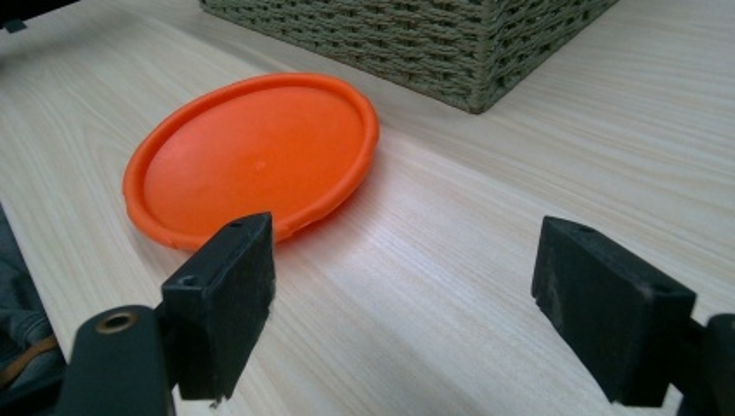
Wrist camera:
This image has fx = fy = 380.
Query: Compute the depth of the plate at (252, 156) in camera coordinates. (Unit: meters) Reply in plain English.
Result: The plate at (252, 156) lies at roughly 0.235 meters from the camera.
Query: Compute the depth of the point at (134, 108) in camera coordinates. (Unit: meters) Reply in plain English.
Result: The point at (134, 108) lies at roughly 0.311 meters from the camera.
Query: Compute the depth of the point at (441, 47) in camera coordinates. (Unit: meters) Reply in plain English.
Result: The point at (441, 47) lies at roughly 0.229 meters from the camera.
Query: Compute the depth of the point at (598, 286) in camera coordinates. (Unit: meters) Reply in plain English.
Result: The point at (598, 286) lies at roughly 0.074 meters from the camera.
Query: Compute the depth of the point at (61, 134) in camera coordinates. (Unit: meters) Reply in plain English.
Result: The point at (61, 134) lies at roughly 0.300 meters from the camera.
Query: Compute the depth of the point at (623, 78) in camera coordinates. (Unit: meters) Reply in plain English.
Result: The point at (623, 78) lies at roughly 0.246 meters from the camera.
